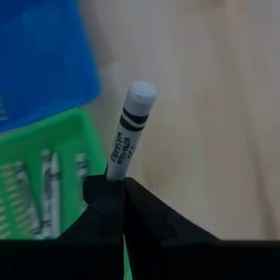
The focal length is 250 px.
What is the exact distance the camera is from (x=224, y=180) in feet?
0.71

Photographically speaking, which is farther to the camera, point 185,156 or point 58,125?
point 185,156

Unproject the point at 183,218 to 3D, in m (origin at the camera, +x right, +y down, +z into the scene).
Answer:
(0.011, 0.021, 0.071)

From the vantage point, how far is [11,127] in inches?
6.75

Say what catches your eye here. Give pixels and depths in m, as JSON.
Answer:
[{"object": "grey crayon", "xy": [127, 133], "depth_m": 0.081}, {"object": "trays", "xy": [17, 66], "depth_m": 0.225}]

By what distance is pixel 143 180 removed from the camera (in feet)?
0.73

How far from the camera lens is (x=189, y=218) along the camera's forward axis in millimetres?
221

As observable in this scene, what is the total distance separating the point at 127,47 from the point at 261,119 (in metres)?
0.12

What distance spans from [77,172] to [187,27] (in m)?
0.15

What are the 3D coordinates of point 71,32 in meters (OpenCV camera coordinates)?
(-0.062, -0.096, 0.221)

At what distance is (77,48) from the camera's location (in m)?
0.22

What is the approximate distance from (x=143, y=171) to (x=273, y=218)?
10.7 centimetres

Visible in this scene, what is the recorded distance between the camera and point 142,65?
21.9cm

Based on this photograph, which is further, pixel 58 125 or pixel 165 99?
pixel 165 99

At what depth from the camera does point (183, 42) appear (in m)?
0.21

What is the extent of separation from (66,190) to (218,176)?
0.13 m

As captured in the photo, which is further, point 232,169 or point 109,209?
point 232,169

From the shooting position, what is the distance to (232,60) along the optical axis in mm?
213
